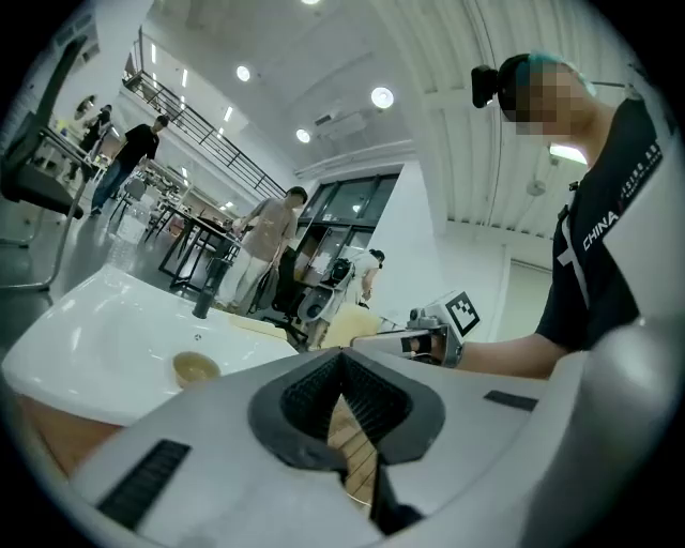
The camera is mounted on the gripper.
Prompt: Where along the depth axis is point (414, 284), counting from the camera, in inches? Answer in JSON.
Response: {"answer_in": 93.6}

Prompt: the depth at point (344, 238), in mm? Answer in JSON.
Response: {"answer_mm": 4056}

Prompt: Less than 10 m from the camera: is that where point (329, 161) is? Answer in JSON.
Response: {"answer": true}

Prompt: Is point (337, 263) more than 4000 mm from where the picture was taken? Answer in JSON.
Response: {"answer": false}

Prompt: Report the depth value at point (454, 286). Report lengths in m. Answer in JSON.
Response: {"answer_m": 2.022}

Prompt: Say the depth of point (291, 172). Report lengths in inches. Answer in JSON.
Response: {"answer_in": 236.4}

